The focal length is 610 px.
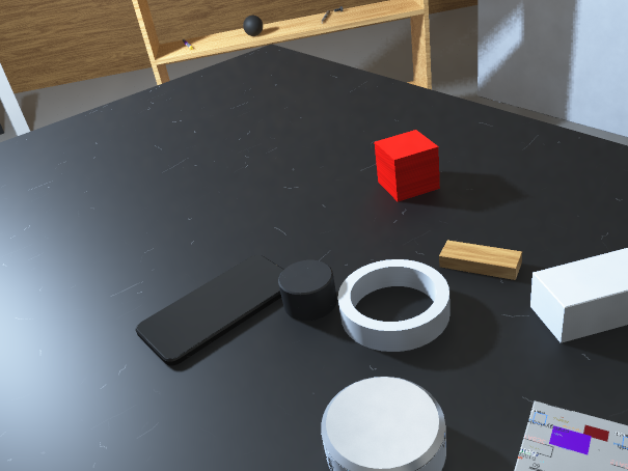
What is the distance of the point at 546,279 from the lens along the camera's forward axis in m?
0.506

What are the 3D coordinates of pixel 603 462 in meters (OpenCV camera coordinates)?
(0.179, 0.140, 0.380)

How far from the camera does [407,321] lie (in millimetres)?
511

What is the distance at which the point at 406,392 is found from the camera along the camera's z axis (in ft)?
1.427

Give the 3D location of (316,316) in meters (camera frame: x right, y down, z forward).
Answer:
(0.002, 0.075, 0.562)

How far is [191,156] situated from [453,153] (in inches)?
14.82

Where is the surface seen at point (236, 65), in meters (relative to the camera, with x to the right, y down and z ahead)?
(-0.156, -0.339, 1.224)

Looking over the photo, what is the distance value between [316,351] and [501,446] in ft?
0.564

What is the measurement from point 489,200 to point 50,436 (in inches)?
19.57

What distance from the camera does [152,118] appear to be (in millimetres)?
1052

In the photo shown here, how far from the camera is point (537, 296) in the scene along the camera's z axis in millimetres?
519

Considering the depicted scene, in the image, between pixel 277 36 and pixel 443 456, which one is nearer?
pixel 443 456

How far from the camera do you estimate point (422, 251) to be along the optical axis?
0.627m

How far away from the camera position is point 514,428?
43.8cm

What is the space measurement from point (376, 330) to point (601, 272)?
19.0 cm

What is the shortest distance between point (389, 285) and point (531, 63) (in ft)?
6.243

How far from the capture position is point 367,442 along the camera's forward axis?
405 millimetres

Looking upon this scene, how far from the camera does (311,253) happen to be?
65.3 cm

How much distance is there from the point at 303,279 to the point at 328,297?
2.8 centimetres
